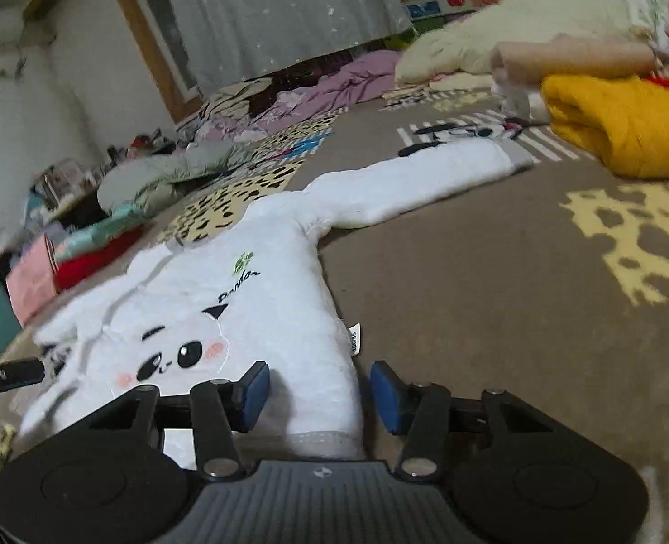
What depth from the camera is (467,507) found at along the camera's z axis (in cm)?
4.2

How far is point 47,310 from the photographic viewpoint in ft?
1.74

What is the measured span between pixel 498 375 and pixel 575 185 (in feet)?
0.65

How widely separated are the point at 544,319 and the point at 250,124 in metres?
1.37

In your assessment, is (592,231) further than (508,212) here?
No

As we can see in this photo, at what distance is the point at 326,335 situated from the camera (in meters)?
0.16

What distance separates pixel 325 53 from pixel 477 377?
167.4cm

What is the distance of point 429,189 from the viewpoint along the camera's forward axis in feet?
0.90

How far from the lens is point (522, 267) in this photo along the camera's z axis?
169 mm

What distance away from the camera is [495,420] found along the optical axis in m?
0.07

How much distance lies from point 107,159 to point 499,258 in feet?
8.12

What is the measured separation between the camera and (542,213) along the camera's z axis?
0.20 meters

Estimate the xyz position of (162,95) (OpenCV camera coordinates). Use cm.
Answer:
(-100.2, -106.3, 161.2)

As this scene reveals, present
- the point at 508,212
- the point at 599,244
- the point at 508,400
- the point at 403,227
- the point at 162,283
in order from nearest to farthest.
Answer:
the point at 508,400 < the point at 599,244 < the point at 508,212 < the point at 403,227 < the point at 162,283

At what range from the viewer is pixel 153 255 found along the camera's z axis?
0.37 m

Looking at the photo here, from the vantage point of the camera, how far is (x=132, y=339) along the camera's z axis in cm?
24.0

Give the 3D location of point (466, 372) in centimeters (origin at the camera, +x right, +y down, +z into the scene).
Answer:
(5.6, 4.2, 13.1)

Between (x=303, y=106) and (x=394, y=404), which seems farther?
(x=303, y=106)

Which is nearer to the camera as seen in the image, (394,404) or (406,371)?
(394,404)

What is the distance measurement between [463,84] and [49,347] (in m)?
1.03

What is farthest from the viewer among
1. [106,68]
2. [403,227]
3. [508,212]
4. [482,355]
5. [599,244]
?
[106,68]

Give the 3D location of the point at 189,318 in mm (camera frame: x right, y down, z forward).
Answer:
(-108, 34, 235)

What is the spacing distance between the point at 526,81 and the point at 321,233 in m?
0.32
